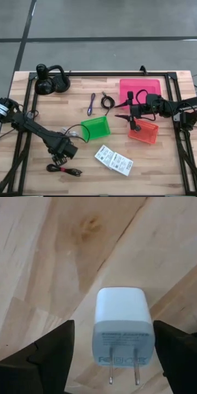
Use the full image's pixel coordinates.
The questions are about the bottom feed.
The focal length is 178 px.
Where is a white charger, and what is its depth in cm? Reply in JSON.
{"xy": [121, 328], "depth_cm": 8.7}
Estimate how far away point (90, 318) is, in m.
0.134
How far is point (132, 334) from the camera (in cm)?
8.6
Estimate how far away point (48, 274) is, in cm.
11.3
